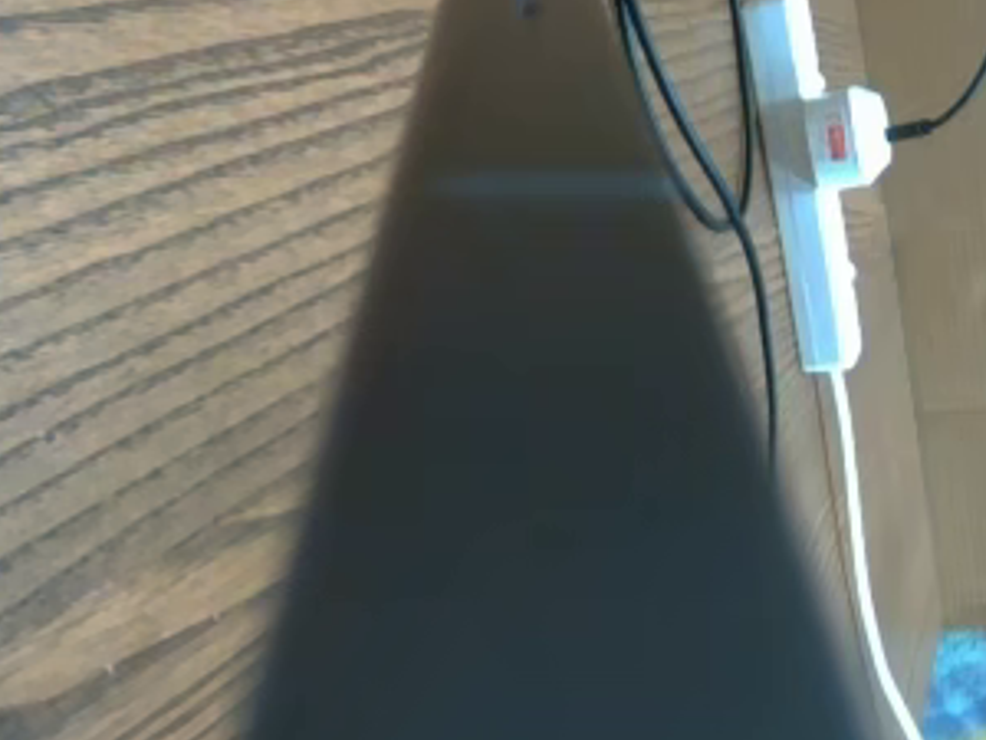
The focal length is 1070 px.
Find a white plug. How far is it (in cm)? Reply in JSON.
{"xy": [826, 129], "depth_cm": 54.4}
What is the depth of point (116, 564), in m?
0.171
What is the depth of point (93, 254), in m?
0.174
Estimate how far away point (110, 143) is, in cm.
18.0
